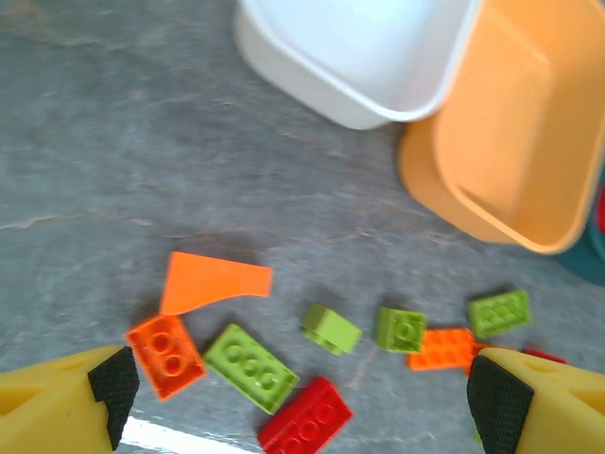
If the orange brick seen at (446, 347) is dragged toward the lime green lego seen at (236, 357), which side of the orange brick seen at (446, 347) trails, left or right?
right
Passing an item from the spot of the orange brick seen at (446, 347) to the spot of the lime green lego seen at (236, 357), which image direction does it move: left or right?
left
